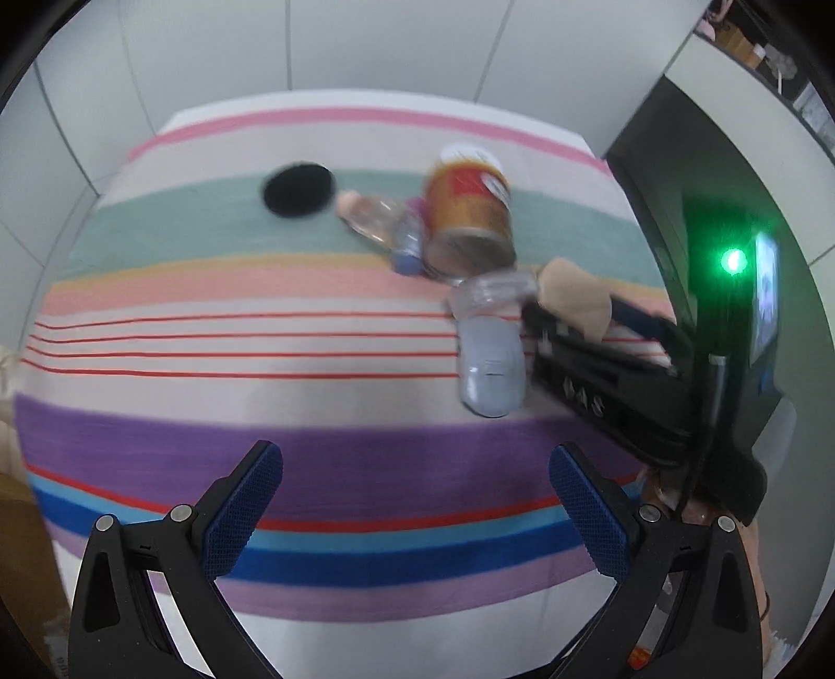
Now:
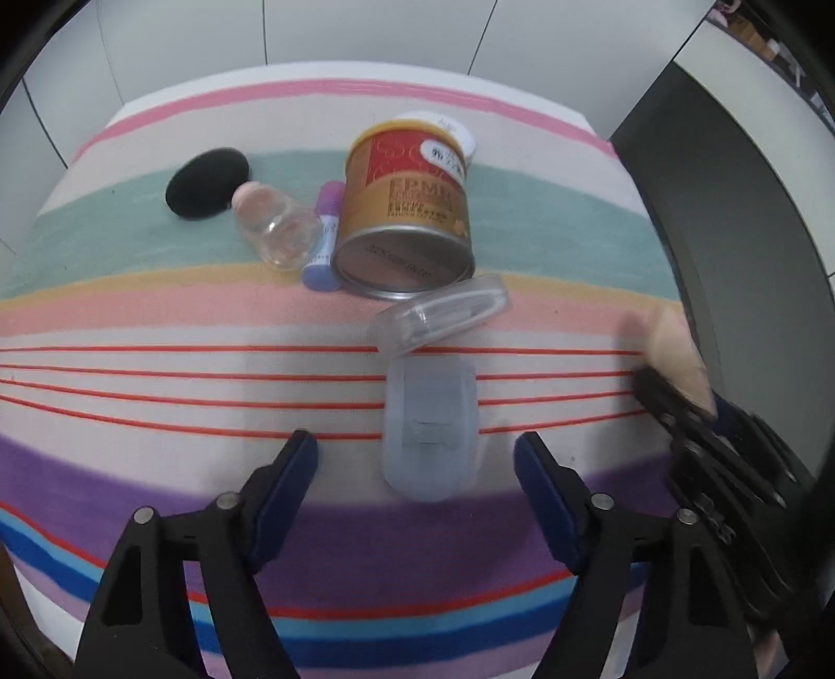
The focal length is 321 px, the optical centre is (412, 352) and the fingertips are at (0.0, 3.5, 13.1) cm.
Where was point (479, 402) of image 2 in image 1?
[521, 351]
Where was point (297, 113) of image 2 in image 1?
[359, 136]
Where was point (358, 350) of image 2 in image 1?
[437, 316]
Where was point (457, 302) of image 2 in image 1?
[506, 282]
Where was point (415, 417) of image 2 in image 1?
[483, 357]
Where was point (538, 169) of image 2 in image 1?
[550, 189]
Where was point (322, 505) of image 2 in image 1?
[422, 426]
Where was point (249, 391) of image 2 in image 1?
[358, 346]
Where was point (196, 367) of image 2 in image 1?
[312, 330]
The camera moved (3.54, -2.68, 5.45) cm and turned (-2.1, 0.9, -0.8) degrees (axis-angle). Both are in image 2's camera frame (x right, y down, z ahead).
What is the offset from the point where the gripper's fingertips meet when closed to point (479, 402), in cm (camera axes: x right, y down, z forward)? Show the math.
Same point in image 1: (521, 351)
Lens distortion: small
Corrected for the turn = (521, 351) rotated by (2.1, -0.9, 0.8) degrees = (516, 341)
Parallax in y = 341 - 402 = -61 px
Pixels from centre = 341 - 352 = -11 px
Depth = (focal length · move down - pixels from centre · move ahead) / parallax = (321 · (-2.68) - (-11) · 5.45) / (-61) = (-860.28 - (-59.95)) / (-61) = -800.33 / (-61) = 13.1 cm
Right of the camera = (x - centre x) · depth / focal length = (479 - 412) · 13.1 / 321 = 2.7 cm
Down from the camera = (y - centre y) · depth / focal length = (402 - 352) · 13.1 / 321 = 2.0 cm
Offset = (right, down, depth) - fingertips = (2.7, 2.0, 13.1) - (0.0, 3.5, 13.1) = (2.7, -1.5, 0.0) cm
Between the fingers? maybe
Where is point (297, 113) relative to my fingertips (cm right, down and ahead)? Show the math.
Same point in image 1: (359, 136)
Lens distortion: too large to triangulate
Depth by eye ≈ 16.9 cm
Right of the camera ≈ -8.1 cm
Down from the camera ≈ -16.8 cm
Offset = (right, down, depth) - fingertips = (-8.1, -16.8, 16.9) - (0.0, 3.5, 13.1) = (-8.1, -20.3, 3.8) cm
Between the fingers? no
